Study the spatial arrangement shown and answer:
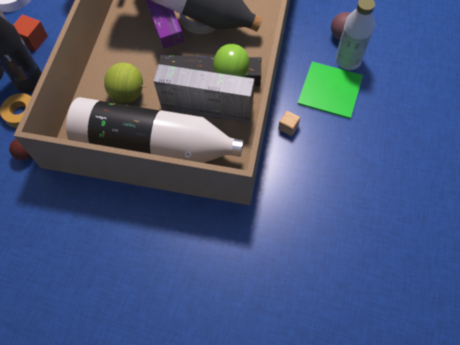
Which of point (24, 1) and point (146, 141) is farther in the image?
point (24, 1)

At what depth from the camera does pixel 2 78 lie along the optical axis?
0.99 meters

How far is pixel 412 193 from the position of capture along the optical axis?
0.86m

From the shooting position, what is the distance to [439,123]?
92.8 cm

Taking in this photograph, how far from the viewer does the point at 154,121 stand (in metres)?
0.83

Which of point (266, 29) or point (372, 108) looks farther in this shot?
point (266, 29)

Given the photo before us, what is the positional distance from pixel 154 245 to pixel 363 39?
1.784 feet

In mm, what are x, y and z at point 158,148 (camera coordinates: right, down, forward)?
(-125, -42, 836)

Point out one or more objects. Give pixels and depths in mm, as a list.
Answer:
- cube (31, 31): 984 mm
- block (289, 123): 899 mm

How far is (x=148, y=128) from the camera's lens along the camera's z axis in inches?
32.67

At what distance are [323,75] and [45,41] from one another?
0.60 m

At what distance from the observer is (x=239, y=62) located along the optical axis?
0.87 m

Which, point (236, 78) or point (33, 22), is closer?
point (236, 78)

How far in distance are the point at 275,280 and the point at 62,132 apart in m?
0.49

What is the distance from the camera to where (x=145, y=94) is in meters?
0.96

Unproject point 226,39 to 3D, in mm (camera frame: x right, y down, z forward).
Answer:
(-7, -285, 1023)

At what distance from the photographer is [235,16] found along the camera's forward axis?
95.1cm

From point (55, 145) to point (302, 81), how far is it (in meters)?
0.49
